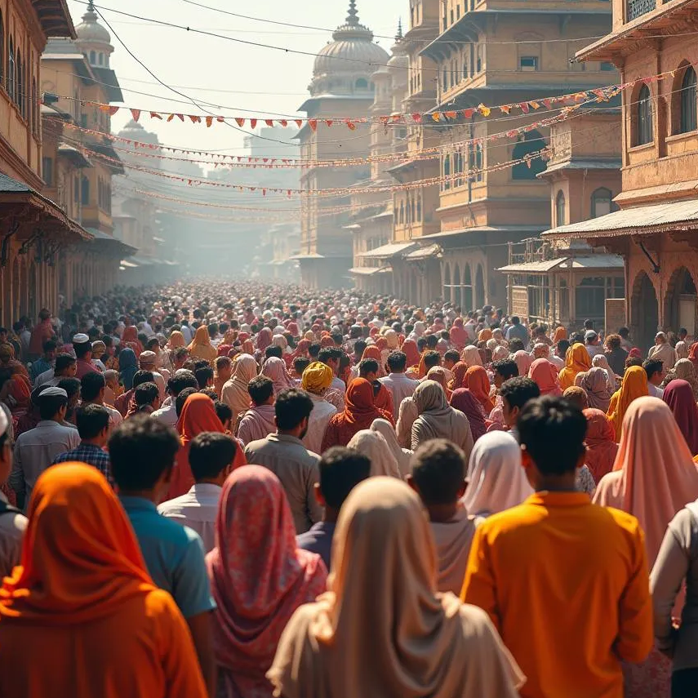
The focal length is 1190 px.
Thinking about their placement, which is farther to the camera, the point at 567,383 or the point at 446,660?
the point at 567,383

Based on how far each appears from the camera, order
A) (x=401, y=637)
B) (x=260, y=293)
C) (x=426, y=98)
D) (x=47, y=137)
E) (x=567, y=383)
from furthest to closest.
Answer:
(x=260, y=293) → (x=426, y=98) → (x=47, y=137) → (x=567, y=383) → (x=401, y=637)

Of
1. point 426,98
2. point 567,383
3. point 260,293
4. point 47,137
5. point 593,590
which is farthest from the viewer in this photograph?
point 260,293

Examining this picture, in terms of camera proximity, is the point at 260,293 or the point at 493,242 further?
the point at 260,293

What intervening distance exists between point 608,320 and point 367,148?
5328 cm

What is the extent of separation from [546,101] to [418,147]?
2731cm

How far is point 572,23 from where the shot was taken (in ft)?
132

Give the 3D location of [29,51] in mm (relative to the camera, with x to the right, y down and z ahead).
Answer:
(-6739, -6291, 25173)

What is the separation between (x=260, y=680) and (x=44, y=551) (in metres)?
1.09

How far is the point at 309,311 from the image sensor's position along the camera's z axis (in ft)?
109

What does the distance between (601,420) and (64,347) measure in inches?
358

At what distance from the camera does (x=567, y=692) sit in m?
3.55

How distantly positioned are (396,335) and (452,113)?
9.01 m

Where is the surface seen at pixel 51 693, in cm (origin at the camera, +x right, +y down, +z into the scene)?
(-76, 87, 303)

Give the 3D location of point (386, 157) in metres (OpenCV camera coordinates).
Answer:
(1.03, -5.23, 32.67)

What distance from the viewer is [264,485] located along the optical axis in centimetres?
359

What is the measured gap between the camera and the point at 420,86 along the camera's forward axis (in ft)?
172

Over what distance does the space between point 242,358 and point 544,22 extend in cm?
3225

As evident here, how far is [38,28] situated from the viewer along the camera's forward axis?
1019 inches

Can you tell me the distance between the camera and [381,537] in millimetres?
2779

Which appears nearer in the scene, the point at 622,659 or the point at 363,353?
the point at 622,659

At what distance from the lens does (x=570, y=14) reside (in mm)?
39685

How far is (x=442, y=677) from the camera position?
2.90 metres
